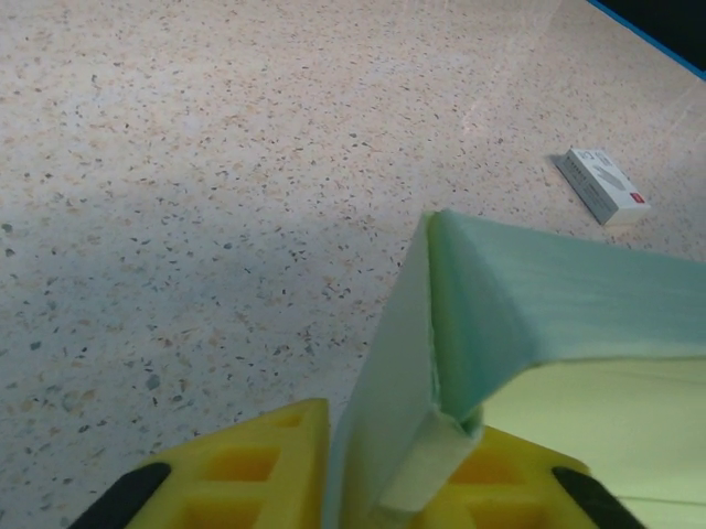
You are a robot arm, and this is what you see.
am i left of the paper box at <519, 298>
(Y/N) Y
